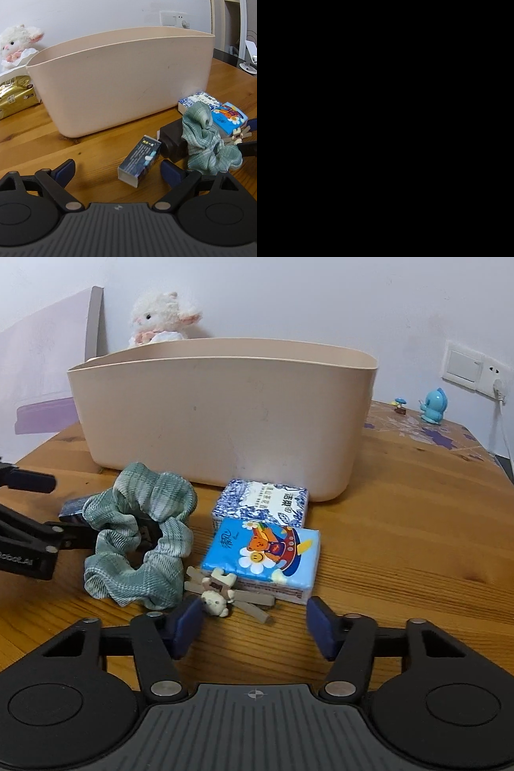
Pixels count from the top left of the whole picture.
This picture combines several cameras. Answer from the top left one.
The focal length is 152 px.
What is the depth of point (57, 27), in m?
0.426
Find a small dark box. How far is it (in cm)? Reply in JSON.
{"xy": [138, 161], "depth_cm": 14.4}
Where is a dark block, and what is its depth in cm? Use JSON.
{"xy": [173, 143], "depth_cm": 14.7}
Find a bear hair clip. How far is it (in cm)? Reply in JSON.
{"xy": [238, 136], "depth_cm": 15.4}
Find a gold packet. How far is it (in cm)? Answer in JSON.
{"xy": [12, 98], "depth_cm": 29.5}
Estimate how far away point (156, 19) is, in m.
0.536
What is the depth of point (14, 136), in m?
0.247
